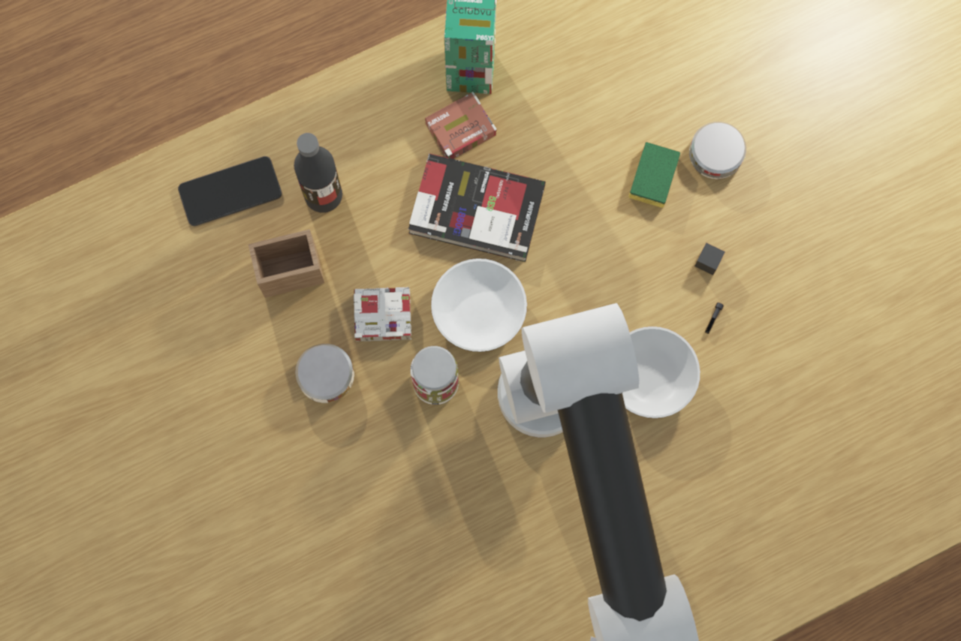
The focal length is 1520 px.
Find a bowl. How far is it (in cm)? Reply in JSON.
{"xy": [479, 305], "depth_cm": 231.5}
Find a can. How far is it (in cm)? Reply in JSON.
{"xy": [324, 373], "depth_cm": 225.8}
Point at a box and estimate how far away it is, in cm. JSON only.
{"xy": [460, 126], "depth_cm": 235.7}
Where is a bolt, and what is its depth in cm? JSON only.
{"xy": [714, 317], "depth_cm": 230.6}
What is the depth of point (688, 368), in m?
2.275
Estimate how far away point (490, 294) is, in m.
2.319
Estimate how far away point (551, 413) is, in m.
2.170
